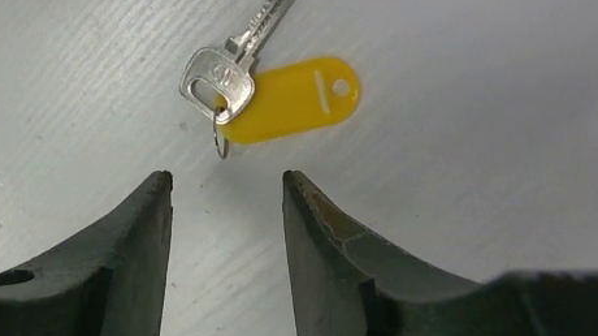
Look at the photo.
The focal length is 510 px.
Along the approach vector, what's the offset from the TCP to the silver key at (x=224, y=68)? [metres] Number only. 0.040
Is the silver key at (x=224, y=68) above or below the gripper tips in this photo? above
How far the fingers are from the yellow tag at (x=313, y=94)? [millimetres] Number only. 42
